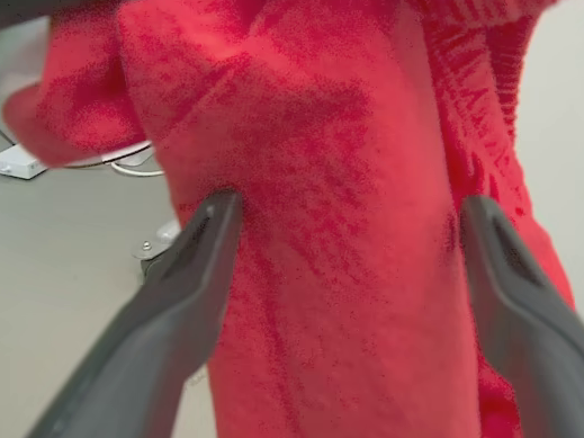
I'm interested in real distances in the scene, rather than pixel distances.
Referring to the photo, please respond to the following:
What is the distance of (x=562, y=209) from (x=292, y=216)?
629 millimetres

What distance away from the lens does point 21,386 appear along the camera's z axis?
2.454ft

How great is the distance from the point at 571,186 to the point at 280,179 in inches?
24.34

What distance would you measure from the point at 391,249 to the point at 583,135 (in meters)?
0.585

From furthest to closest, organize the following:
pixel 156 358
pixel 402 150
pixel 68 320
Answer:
1. pixel 68 320
2. pixel 402 150
3. pixel 156 358

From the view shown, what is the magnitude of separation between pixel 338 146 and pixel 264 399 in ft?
0.182

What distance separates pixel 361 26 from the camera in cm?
8.8

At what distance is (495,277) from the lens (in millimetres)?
83

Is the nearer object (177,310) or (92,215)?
(177,310)

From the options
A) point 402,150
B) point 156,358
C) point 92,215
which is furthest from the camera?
point 92,215

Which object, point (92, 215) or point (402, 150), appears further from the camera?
point (92, 215)

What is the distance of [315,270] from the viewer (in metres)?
0.103

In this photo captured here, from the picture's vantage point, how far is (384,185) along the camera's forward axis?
9.6 centimetres

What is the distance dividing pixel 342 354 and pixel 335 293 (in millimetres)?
12

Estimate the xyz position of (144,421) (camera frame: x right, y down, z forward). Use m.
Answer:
(-0.017, 0.023, 0.068)

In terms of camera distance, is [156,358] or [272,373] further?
[272,373]

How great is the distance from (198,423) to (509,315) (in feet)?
2.142

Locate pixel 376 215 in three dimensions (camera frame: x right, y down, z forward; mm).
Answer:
(15, -1, 97)

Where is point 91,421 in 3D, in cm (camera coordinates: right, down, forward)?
(-2.2, 2.2, 6.5)

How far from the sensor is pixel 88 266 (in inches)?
37.58

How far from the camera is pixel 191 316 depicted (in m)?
0.083

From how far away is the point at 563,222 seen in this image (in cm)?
64.3

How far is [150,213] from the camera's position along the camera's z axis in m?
1.095
